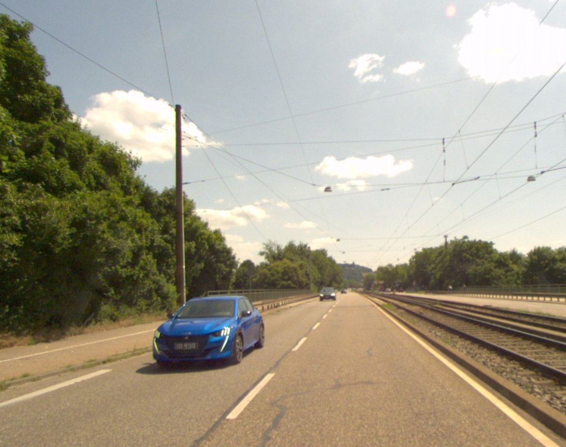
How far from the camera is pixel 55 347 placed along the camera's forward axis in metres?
14.3

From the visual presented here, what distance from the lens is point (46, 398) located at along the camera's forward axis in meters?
7.91

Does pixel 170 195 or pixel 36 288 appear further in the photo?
pixel 170 195

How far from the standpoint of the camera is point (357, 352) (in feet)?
35.9

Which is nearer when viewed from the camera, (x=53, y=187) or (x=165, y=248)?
(x=53, y=187)

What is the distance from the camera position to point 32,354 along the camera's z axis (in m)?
12.9

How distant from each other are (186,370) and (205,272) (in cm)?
3072

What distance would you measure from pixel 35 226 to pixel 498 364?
13335 millimetres

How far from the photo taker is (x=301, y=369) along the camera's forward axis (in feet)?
29.6

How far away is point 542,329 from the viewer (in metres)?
13.3

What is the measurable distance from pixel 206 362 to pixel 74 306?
389 inches

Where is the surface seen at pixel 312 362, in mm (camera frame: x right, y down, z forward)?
(696, 3090, 9798)

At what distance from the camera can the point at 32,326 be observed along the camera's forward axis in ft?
49.2

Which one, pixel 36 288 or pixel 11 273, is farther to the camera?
pixel 36 288

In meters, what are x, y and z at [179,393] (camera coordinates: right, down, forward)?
(-1.68, 2.84, 7.56)

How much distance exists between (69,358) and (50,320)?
480 centimetres

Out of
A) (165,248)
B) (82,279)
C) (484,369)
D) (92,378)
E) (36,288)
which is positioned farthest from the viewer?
(165,248)

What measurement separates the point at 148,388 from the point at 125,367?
2.62 metres

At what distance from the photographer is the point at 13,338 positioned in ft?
46.1

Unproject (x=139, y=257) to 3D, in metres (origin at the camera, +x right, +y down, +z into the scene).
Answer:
(-6.23, 1.65, 21.61)

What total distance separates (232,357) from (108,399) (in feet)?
8.04

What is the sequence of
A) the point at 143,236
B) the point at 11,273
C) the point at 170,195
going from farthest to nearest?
the point at 170,195, the point at 143,236, the point at 11,273

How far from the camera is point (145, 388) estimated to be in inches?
325
